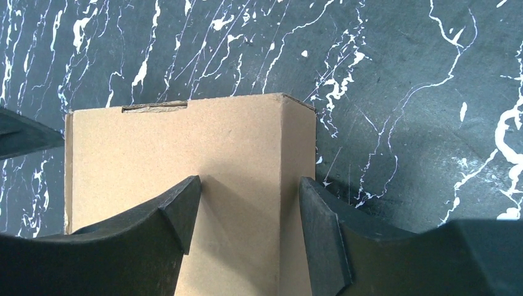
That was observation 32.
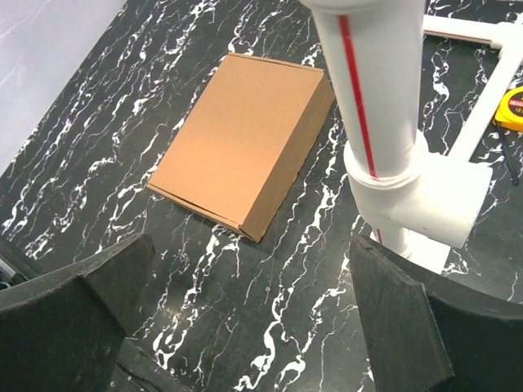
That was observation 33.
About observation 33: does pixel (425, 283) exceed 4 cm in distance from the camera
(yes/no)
Yes

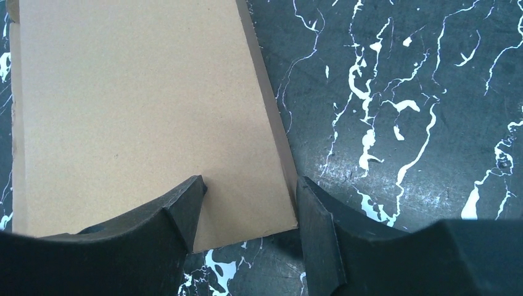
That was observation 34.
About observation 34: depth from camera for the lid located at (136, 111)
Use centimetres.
Approx. 18.1 cm

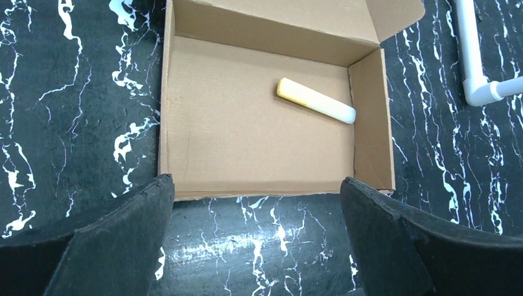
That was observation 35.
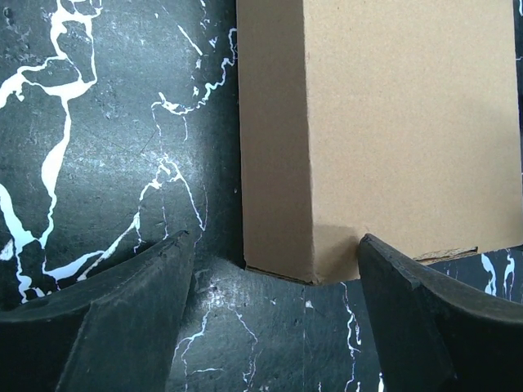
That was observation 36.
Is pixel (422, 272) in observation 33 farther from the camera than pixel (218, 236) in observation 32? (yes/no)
No

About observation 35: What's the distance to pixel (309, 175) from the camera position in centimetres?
Approx. 35.6 cm

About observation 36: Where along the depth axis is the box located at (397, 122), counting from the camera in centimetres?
Approx. 16.2 cm

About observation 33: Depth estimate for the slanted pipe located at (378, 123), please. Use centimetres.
Approx. 10.7 cm

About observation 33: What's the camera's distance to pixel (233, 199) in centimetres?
Approx. 47.7 cm

